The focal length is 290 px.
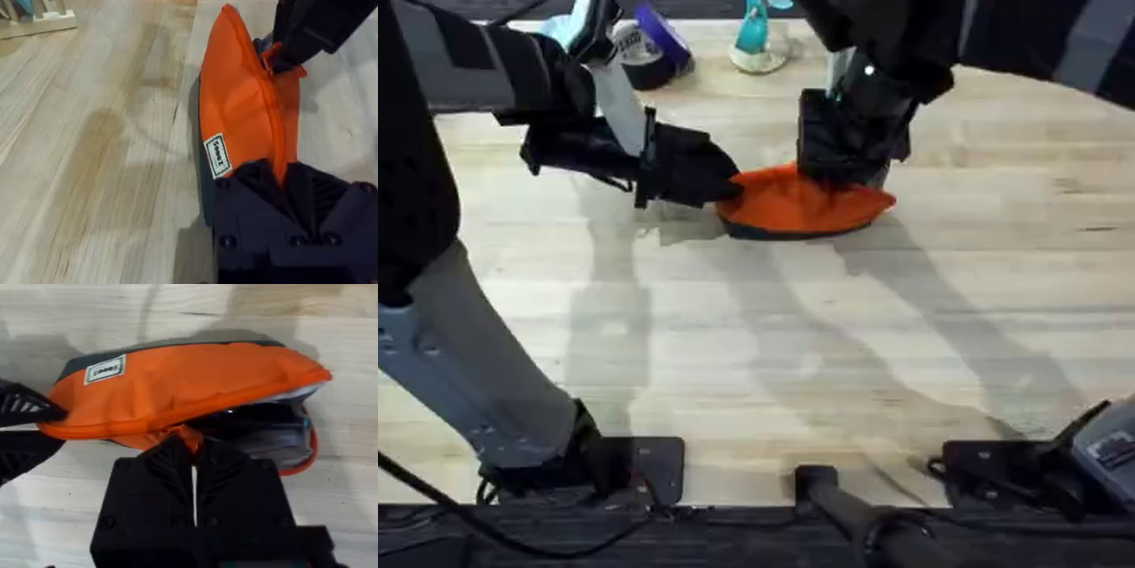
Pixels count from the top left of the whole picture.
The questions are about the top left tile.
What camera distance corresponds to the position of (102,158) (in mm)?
273

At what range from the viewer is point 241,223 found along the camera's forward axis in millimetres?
113

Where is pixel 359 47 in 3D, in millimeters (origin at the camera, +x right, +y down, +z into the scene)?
(272, -151, 443)

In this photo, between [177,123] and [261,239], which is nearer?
[261,239]

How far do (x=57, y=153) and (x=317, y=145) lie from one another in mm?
269

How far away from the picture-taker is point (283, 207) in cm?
12.0

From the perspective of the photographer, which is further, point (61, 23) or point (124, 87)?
point (61, 23)

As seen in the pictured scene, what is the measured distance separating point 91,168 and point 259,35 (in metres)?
0.307

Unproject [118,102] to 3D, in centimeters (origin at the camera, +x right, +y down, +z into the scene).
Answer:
(-7.5, -4.3, 31.4)

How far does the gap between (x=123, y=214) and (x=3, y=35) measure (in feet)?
0.853

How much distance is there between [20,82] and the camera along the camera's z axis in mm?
312

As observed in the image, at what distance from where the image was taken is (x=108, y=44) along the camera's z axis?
1.196 ft

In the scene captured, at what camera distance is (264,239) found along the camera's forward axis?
10.4 centimetres

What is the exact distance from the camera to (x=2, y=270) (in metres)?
0.212

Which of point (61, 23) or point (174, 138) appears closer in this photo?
point (174, 138)

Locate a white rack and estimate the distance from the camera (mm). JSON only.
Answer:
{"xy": [11, 16], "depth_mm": 333}

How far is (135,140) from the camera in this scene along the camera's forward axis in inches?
11.37

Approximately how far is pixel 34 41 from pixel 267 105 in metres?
0.293
